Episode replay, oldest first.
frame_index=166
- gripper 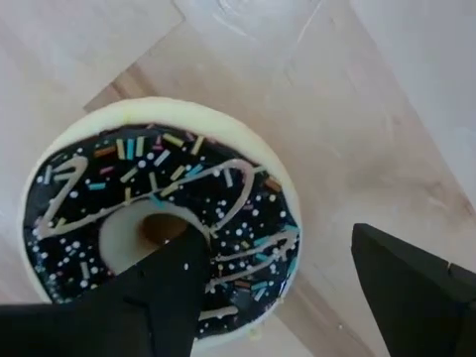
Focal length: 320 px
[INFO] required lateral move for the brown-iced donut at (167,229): Left.
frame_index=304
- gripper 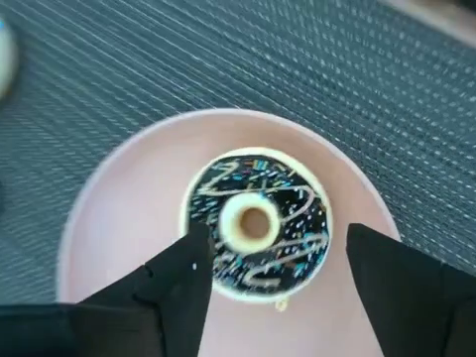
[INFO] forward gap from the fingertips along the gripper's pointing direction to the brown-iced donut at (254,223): 50mm.
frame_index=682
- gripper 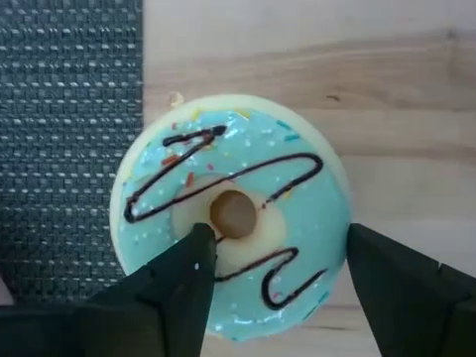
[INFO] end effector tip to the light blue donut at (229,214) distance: 19mm.
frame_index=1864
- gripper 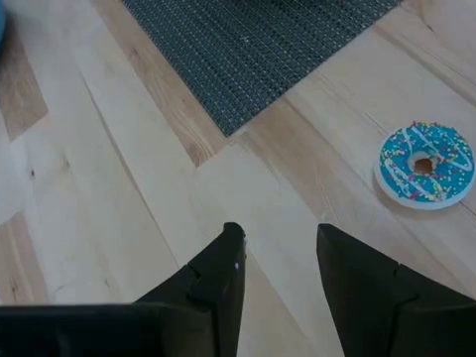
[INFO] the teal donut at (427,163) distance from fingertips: 110mm.
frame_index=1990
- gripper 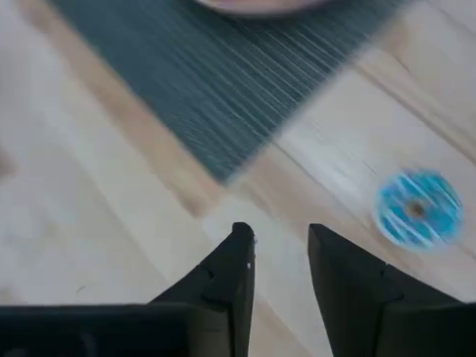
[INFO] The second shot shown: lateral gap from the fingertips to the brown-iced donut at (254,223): 9mm to the left.
